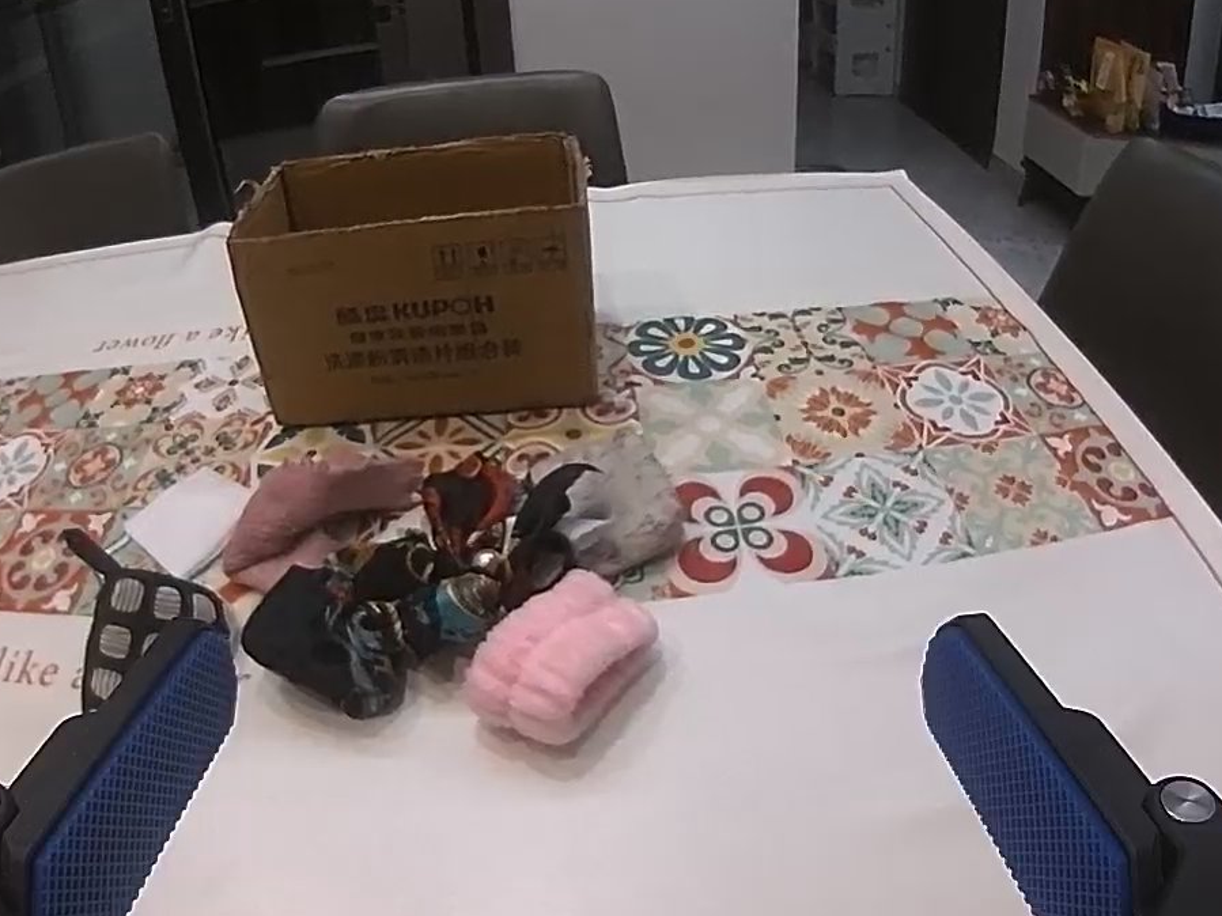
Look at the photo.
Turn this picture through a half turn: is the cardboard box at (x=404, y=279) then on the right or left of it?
right

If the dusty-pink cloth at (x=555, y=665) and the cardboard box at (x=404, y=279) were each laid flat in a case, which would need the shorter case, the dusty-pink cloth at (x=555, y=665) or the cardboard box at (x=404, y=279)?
the dusty-pink cloth

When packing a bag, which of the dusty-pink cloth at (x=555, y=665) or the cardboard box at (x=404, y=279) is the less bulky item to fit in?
the dusty-pink cloth

